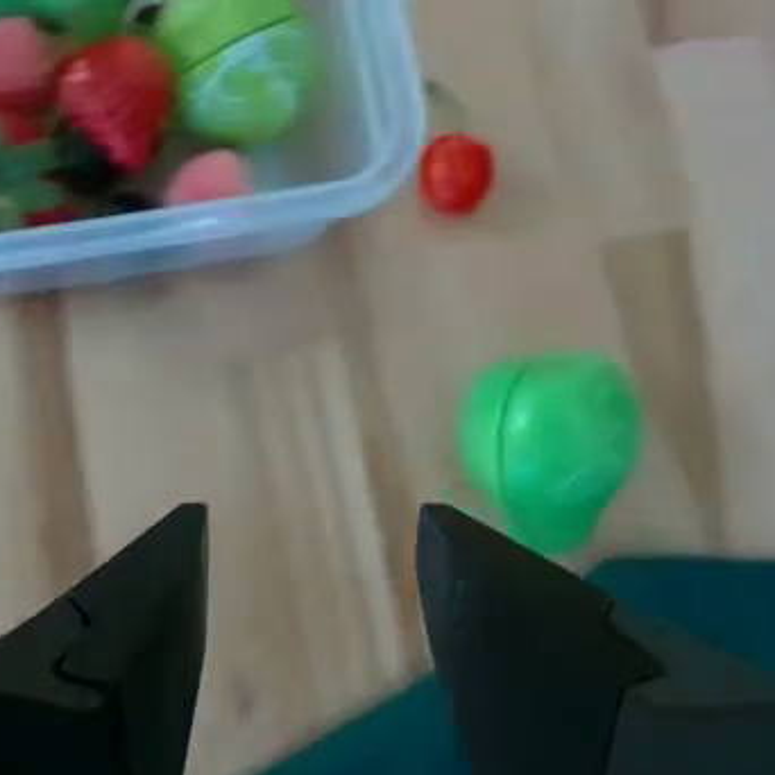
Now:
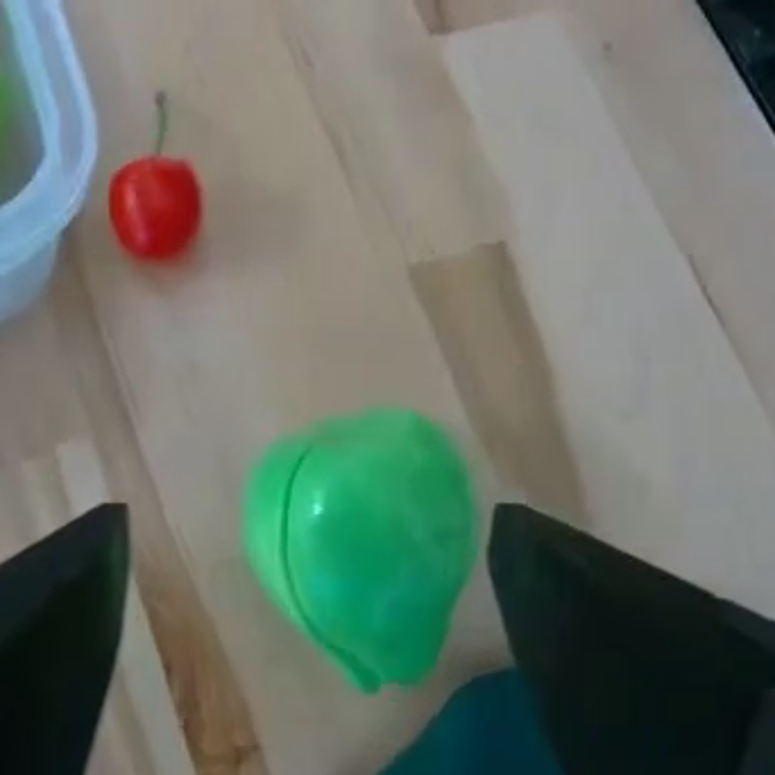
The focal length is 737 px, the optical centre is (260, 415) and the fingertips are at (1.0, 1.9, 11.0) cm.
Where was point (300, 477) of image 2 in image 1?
[517, 391]
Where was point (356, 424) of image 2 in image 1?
[556, 360]
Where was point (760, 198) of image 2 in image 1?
out of view
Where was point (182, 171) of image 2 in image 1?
[482, 149]
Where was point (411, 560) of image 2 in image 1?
[591, 460]
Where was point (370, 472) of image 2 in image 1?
[566, 395]
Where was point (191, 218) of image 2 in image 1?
[483, 187]
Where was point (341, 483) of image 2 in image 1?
[543, 401]
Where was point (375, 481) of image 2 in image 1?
[569, 402]
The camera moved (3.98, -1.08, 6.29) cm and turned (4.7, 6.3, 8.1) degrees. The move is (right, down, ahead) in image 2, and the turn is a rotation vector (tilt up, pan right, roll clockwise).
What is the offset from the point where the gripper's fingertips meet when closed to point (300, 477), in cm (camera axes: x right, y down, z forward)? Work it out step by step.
In image 1: (517, 391)
Lens distortion: small
With the camera's turn undone = (517, 391) rotated by (-4.7, -6.3, -8.1) degrees = (428, 422)
Disparity in x = 428 - 300 = 128 px
Pixels from centre = 428 - 260 = 168 px
Depth = (focal length * move right - pixels from centre * move ahead) / disparity = (737 * 3.98 - 168 * 6.29) / 128 = (2933.26 - 1056.72) / 128 = 1876.54 / 128 = 14.7 cm
Right of the camera = (x - centre x) * depth / focal length = (300 - 260) * 14.7 / 737 = 0.8 cm
Down from the camera = (y - centre y) * depth / focal length = (477 - 415) * 14.7 / 737 = 1.2 cm
Offset = (right, down, depth) - fingertips = (0.8, 1.2, 14.7) - (1.0, 1.9, 11.0) = (-0.2, -0.7, 3.7) cm
Between the fingers? no
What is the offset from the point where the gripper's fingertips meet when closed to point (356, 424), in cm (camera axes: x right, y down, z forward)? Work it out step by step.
In image 1: (556, 360)
Lens distortion: small
With the camera's turn undone = (556, 360) rotated by (-4.7, -6.3, -8.1) degrees = (459, 387)
Disparity in x = 459 - 356 = 103 px
Pixels from centre = 459 - 260 = 199 px
Depth = (focal length * move right - pixels from centre * move ahead) / disparity = (737 * 3.98 - 199 * 6.29) / 103 = (2933.26 - 1251.71) / 103 = 1681.55 / 103 = 16.3 cm
Right of the camera = (x - centre x) * depth / focal length = (356 - 260) * 16.3 / 737 = 2.1 cm
Down from the camera = (y - centre y) * depth / focal length = (424 - 415) * 16.3 / 737 = 0.2 cm
Offset = (right, down, depth) - fingertips = (2.1, 0.2, 16.3) - (1.0, 1.9, 11.0) = (1.1, -1.7, 5.3) cm
Between the fingers? no
